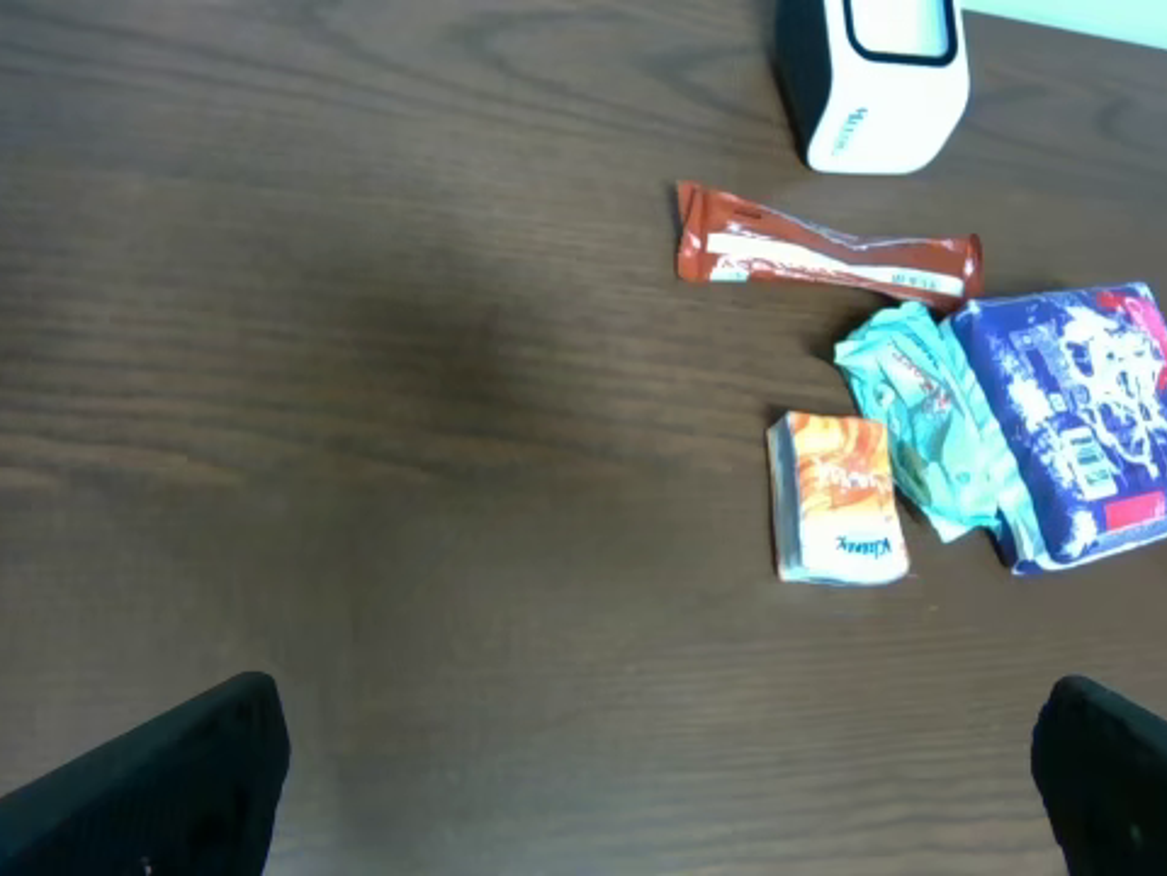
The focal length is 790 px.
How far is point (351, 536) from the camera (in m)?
0.31
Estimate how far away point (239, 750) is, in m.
0.09
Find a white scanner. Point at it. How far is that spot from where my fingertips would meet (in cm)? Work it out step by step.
Where the fingertips would meet: pixel (653, 719), depth ≈ 9.5 cm
White scanner: pixel (874, 52), depth ≈ 40.5 cm
Ahead = object depth - fingertip depth = 40.5 - 9.5 = 31.0 cm
Right of the fingertips ≈ 11.1 cm
Down from the fingertips ≈ -23.3 cm
Straight-line distance = √(ahead² + right² + down²) = √(31.0² + 11.1² + (-23.3)²) = 40.3 cm
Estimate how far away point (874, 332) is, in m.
0.37
